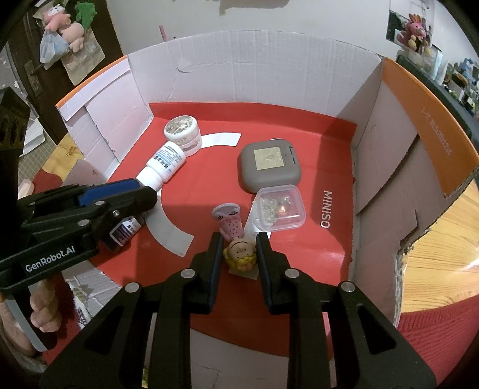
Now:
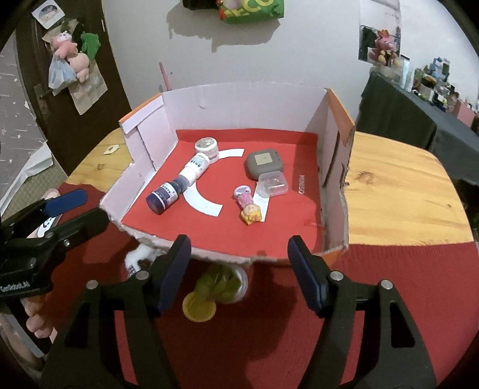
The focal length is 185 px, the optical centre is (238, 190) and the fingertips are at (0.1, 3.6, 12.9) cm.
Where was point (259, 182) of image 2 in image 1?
[258, 199]
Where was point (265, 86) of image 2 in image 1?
[279, 37]
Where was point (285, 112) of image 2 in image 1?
[310, 83]
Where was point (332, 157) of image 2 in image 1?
[388, 179]
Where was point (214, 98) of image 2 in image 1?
[199, 56]
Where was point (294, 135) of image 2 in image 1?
[320, 120]
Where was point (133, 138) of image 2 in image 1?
[79, 124]
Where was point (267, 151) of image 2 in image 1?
[276, 144]
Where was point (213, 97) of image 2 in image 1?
[197, 54]
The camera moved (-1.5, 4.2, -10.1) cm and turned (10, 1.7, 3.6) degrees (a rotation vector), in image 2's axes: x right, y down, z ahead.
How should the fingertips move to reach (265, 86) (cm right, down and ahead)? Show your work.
Match in image 1: (279, 37)
Lens distortion: too large to triangulate
Depth by eye ≈ 23.7 cm
Right of the camera ≈ 3.9 cm
Down from the camera ≈ -15.3 cm
From the fingertips = (right, down, depth) - fingertips = (3.9, -15.3, 23.7) - (0.1, 3.6, 12.9) = (3.8, -18.9, 10.8) cm
If I closed now, would that point be between the fingertips? no
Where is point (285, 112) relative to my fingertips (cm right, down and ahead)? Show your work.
Match in image 1: (310, 83)
Lens distortion: too large to triangulate
Depth by eye ≈ 25.7 cm
Right of the camera ≈ 7.2 cm
Down from the camera ≈ -11.8 cm
From the fingertips = (right, down, depth) - fingertips = (7.2, -11.8, 25.7) - (0.1, 3.6, 12.9) = (7.1, -15.4, 12.8) cm
If I closed now, would that point be between the fingertips? no
